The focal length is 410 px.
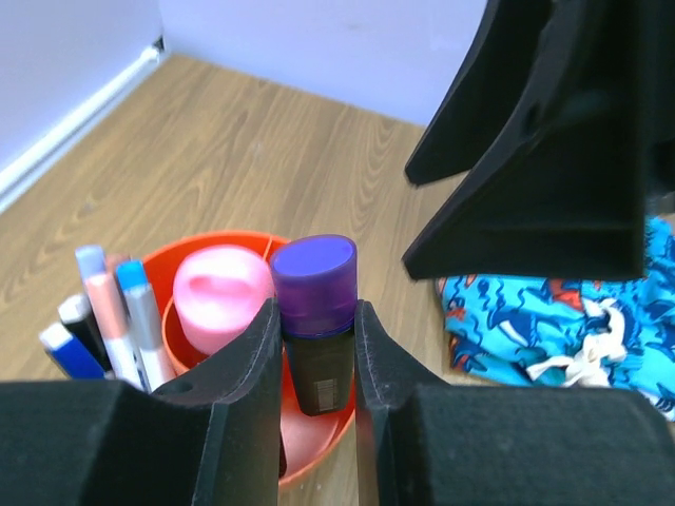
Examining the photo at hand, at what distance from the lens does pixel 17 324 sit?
0.984 feet

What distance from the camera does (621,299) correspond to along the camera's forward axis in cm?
35.0

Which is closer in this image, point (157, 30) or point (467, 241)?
point (467, 241)

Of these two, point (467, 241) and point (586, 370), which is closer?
point (467, 241)

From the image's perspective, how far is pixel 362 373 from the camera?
3.29 inches

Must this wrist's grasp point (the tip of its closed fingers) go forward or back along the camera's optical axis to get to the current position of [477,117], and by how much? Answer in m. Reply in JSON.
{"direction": "forward", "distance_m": 0.038}

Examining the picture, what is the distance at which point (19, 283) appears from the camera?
31.9 centimetres

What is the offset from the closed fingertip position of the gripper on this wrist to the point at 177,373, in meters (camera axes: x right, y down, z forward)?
(-0.072, 0.037, 0.049)

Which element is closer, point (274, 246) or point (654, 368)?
point (274, 246)

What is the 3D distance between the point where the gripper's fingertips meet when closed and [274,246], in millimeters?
121

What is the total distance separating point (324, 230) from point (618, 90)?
311 mm

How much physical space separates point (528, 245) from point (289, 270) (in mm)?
89

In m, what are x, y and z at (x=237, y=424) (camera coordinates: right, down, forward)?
(-0.017, 0.028, 0.070)

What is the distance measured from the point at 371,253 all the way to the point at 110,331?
0.801 ft

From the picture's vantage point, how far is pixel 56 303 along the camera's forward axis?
314 millimetres

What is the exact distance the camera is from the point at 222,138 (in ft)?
1.483

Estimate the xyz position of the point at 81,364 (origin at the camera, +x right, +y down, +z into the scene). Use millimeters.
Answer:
(-117, 48, 185)

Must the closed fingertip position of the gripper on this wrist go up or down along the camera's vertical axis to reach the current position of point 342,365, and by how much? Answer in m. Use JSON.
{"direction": "down", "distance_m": 0.018}

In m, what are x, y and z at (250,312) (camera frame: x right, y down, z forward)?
(-0.036, 0.022, 0.167)

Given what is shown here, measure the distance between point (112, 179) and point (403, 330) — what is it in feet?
1.011

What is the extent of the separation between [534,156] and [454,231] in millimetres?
38

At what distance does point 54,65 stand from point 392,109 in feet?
1.279

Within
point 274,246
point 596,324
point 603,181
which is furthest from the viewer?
point 596,324

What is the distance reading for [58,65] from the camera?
41.3 centimetres

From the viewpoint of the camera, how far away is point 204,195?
401 millimetres

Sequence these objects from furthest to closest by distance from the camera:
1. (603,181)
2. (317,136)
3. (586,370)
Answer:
(317,136) → (586,370) → (603,181)

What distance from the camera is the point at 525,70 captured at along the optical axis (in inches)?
6.72
